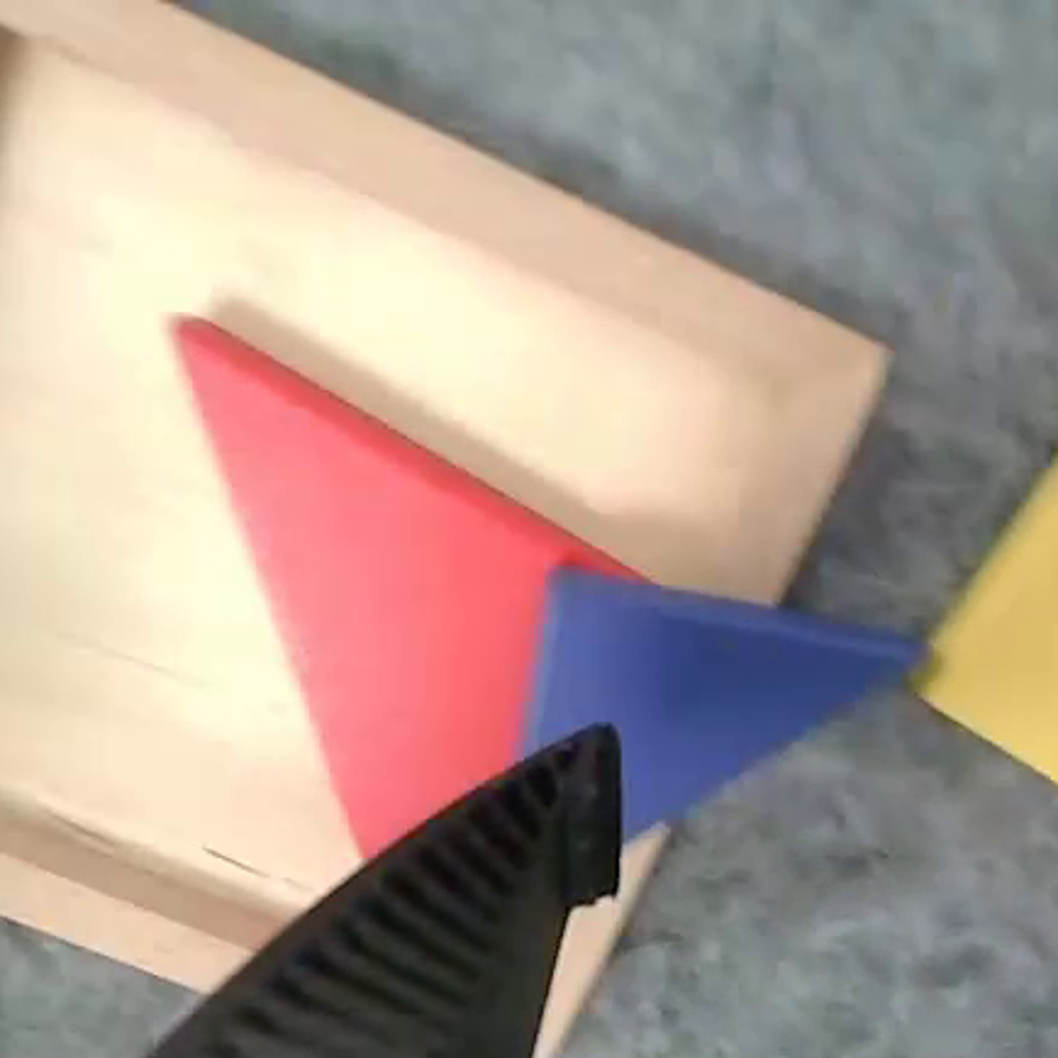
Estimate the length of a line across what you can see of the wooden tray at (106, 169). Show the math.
Actual size ~ 12.3 cm
Opposite edges: (36, 924), (416, 125)
Size in the image = sqrt((416 - 36)**2 + (924 - 125)**2) = 885 px
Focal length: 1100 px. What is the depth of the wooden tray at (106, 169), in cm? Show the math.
Distance = focal length * actual size / size in the image = 1100 * 12.3 / 885 = 15.3 cm
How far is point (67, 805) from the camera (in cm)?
16.1
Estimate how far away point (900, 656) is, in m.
0.146
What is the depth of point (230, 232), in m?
0.141
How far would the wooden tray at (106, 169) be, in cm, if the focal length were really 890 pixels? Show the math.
Distance = focal length * actual size / size in the image = 890 * 12.3 / 885 = 12.4 cm
